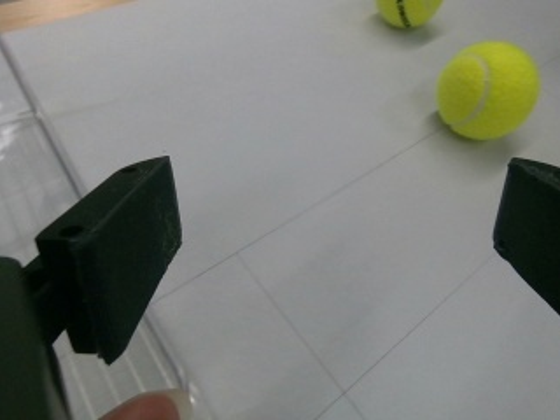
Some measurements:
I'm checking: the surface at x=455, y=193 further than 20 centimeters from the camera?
yep

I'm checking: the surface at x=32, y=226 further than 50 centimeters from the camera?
nope

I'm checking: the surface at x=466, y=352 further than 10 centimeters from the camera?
yep

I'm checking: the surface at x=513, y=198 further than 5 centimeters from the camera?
yep

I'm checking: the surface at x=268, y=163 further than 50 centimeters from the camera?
nope

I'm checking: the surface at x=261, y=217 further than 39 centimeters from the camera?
nope

